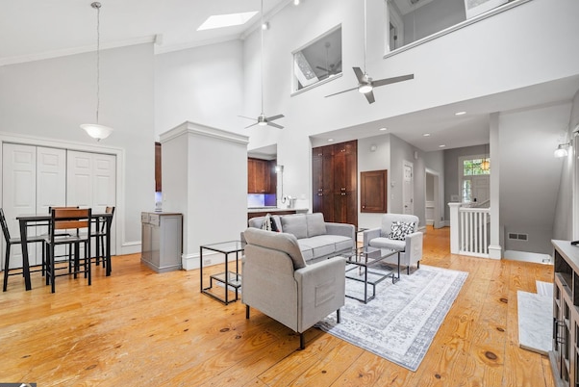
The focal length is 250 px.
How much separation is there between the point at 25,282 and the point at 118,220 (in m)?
1.95

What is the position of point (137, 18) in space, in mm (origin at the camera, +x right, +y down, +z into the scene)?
(-2647, -3024, 4399)

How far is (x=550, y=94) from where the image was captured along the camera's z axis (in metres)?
3.78

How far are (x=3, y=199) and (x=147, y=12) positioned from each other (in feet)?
12.4

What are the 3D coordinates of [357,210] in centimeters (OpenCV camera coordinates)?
(179, 45, 678)

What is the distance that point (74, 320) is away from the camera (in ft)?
7.60

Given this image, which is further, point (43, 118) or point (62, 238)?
point (43, 118)

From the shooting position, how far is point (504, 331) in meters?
2.21

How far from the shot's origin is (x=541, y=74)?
11.3 ft

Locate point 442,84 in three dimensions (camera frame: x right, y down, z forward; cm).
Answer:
(247, -176, 421)

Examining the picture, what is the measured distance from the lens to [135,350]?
186 cm

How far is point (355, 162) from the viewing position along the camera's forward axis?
22.5ft

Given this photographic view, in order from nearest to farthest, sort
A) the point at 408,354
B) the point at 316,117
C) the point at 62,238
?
the point at 408,354 → the point at 62,238 → the point at 316,117

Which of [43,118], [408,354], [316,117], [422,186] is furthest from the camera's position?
[422,186]

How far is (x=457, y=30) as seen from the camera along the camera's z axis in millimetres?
4119

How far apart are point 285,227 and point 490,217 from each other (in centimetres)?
379

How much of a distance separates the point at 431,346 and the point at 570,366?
828 mm

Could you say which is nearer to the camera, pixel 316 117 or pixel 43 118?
pixel 43 118

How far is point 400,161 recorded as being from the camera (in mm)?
6793

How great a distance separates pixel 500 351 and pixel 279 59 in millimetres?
7248

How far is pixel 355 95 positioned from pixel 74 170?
5554mm

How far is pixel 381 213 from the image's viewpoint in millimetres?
6392

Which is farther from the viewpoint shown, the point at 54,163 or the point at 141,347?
the point at 54,163
